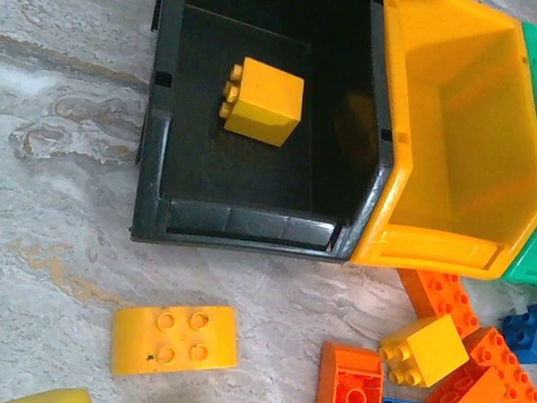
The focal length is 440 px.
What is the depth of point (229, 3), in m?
0.29
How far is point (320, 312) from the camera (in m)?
0.28
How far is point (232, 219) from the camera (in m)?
0.23
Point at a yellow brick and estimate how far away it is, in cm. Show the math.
Location: (263, 101)
Edge pixels: (224, 89), (301, 115)
Size in the image = sqrt((301 - 224)^2 + (115 - 89)^2) = 81 px
Actual size ≈ 4.7 cm
Distance = focal length * actual size / size in the image = 440 * 4.7 / 81 = 25.5 cm
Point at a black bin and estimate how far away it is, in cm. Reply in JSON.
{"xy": [246, 219], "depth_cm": 22.8}
